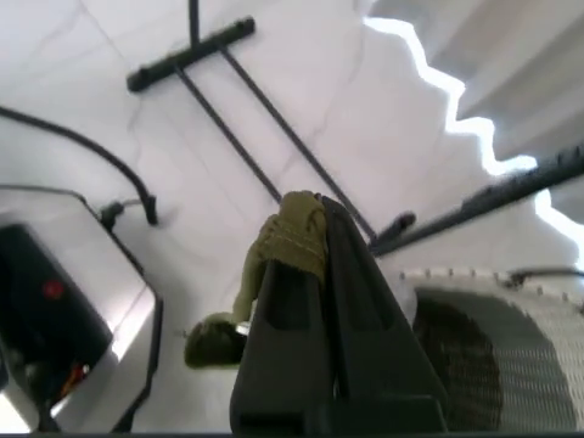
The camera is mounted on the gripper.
closer to viewer the point at (410,161) vs the point at (486,341) - the point at (486,341)
measured distance the point at (490,39) to the point at (486,341) - 79.9 cm
lens-to-point at (490,39) distance - 108.2 cm
closer one (the point at (410,217), the point at (139,240)) - the point at (139,240)
the point at (187,158) camera depth - 101.0 cm
the point at (187,158) to the point at (410,161) dist - 63.9 cm
distance camera to the point at (453,282) - 61.6 cm
3D distance between the point at (410,217) and the point at (139,240) - 70.8 cm
